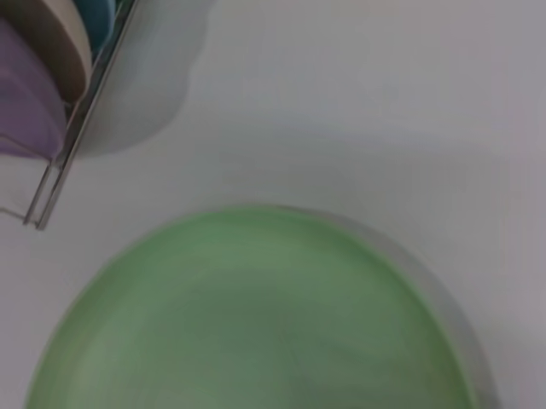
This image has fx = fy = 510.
[request] How far is the point at (138,207) from me, looking through this camera? (Unit: cm)
[reply] 29.9 centimeters
[request] How far is the point at (533,171) from me, looking through this camera? (Unit: cm)
[reply] 25.4 centimeters
[request] How far is the point at (455,190) from me, looking through this camera? (Unit: cm)
[reply] 25.9 centimeters
[request] How far is the point at (100,381) from me, looking through this camera? (Unit: cm)
[reply] 27.7 centimeters
[request] How far is the point at (170,22) from me, looking through this camera? (Unit: cm)
[reply] 32.2 centimeters
